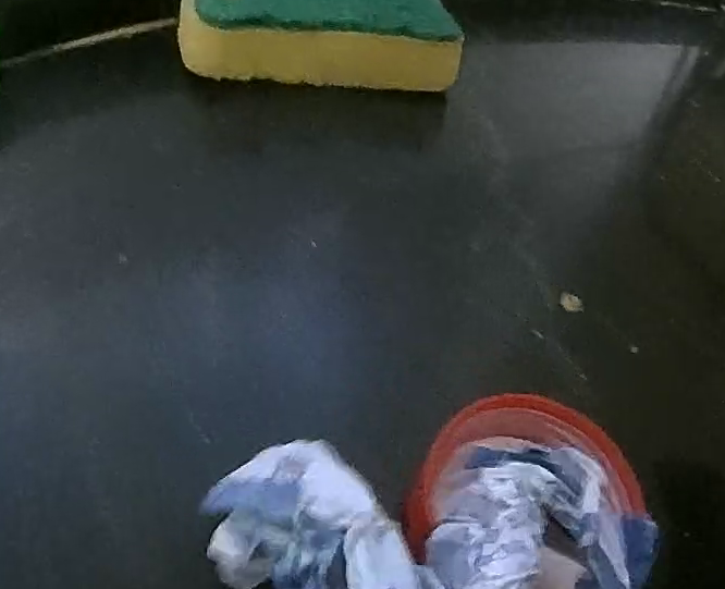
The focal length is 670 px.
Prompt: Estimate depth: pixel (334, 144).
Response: 0.233m.

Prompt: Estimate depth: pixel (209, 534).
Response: 0.134m.

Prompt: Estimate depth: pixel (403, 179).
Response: 0.227m.

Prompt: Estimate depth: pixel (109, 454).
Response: 0.141m.

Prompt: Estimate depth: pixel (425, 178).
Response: 0.229m.

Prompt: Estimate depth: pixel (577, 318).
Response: 0.199m.

